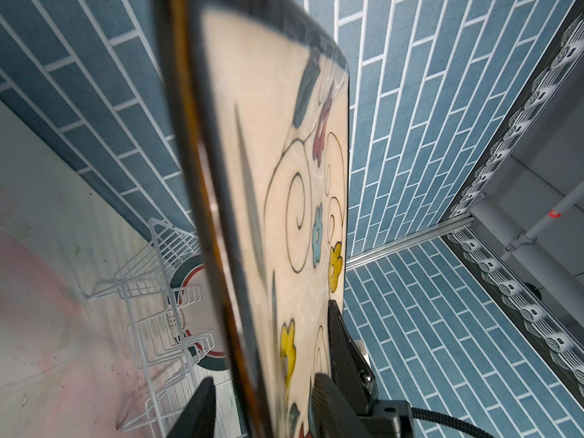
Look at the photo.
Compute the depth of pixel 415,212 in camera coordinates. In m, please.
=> 0.854 metres
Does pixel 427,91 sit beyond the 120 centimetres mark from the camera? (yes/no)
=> no
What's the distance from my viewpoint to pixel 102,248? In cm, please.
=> 34.2 centimetres
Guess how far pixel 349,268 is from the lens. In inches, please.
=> 37.4 inches
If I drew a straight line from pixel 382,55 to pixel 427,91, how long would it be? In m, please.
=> 0.140 metres
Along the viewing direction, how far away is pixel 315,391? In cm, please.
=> 9.2 centimetres
